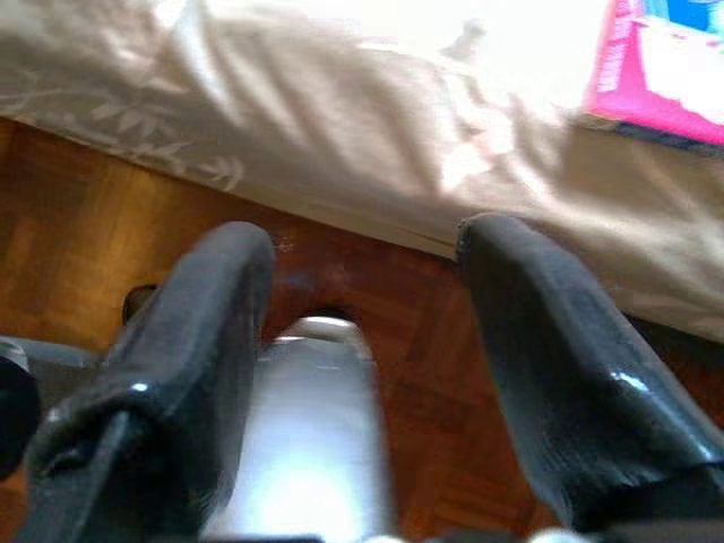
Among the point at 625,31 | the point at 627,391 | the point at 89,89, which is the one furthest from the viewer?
the point at 89,89

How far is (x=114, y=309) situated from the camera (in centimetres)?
69.9

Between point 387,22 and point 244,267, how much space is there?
0.222 meters

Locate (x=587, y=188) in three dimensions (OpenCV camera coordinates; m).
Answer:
(0.139, -0.046, 0.270)

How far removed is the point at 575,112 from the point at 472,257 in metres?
0.207

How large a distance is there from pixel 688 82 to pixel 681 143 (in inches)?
1.30

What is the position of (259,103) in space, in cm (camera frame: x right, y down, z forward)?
(-6.0, -9.9, 27.7)

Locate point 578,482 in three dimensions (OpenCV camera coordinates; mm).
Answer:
(31, 30, 62)

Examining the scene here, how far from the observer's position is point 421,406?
0.717 meters

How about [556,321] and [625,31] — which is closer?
[556,321]

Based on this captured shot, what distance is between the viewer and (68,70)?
31.0cm

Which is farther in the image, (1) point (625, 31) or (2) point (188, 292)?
(1) point (625, 31)

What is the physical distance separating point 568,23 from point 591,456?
0.863 feet

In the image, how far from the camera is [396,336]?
70.8 cm

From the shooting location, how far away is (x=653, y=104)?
0.249 meters

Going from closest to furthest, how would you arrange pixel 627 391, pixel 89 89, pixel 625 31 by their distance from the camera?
pixel 627 391, pixel 625 31, pixel 89 89

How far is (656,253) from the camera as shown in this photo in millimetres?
288

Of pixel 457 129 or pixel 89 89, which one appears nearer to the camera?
pixel 457 129

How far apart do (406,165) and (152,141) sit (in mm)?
232

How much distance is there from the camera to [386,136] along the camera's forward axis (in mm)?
274

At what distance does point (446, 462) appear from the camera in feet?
2.377

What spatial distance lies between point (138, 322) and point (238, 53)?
242 millimetres

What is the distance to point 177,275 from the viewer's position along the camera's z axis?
0.227ft
